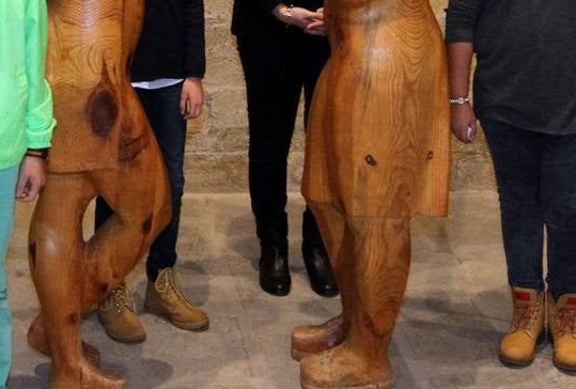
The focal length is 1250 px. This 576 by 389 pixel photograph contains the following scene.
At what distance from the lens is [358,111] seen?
3.18 meters

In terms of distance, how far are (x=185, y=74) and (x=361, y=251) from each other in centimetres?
76

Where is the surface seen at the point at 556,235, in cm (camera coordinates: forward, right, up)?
(368, 77, -12)

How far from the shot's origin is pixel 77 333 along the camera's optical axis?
3300mm

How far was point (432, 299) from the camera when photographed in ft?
13.8

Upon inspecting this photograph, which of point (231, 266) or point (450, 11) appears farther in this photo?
point (231, 266)

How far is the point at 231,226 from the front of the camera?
487cm

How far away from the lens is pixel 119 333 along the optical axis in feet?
12.2

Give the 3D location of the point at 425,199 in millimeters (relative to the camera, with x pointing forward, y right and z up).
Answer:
(3294, 358, -11)

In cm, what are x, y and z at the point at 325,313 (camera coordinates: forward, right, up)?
(400, 12, -38)

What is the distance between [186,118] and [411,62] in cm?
83

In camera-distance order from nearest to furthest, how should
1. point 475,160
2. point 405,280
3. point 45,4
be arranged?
point 45,4 → point 405,280 → point 475,160

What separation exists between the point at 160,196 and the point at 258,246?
131 centimetres

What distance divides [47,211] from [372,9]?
97cm

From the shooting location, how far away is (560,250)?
145 inches

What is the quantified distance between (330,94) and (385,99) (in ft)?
0.55

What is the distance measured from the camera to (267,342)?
3763mm

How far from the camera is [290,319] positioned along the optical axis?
13.0 ft

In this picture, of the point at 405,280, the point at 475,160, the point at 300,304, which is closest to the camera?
the point at 405,280

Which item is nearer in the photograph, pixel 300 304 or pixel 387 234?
pixel 387 234

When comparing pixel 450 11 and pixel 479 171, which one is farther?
pixel 479 171

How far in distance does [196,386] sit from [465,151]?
2.37 metres

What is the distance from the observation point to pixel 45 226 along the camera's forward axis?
318cm
